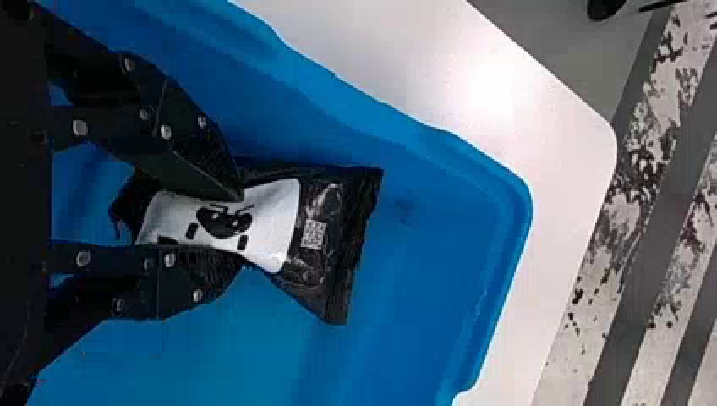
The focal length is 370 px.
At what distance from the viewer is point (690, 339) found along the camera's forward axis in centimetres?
196.8

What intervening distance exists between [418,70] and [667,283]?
196.4cm

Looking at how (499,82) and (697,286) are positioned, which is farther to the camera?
(697,286)

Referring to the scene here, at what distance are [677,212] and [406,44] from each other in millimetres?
1893

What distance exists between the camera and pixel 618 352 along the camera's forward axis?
1707mm

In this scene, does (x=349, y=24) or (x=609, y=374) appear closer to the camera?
(x=349, y=24)

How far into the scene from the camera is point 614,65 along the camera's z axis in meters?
1.59

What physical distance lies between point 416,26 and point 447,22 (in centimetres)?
6.3

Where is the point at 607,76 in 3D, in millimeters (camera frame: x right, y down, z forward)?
(1080, -542, 1571)

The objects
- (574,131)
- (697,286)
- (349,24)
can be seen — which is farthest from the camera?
(697,286)

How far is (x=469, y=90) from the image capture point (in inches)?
26.29

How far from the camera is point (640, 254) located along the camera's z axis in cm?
167.9

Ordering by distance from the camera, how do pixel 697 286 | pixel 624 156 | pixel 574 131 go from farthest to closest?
pixel 697 286 > pixel 624 156 > pixel 574 131

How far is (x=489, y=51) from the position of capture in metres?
0.68

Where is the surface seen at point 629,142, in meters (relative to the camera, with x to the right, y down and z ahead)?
(1.163, -0.252, 1.556)

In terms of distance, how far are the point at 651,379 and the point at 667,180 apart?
1026 mm

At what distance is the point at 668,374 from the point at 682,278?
526 mm

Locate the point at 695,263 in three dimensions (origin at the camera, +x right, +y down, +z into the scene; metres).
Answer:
(1.760, 0.321, 1.894)

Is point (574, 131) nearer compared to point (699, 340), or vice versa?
point (574, 131)

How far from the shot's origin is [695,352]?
2.01 metres

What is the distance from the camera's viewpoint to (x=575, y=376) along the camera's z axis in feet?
5.22

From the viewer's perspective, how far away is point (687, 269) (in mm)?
1871

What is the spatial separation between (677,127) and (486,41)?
5.243 ft
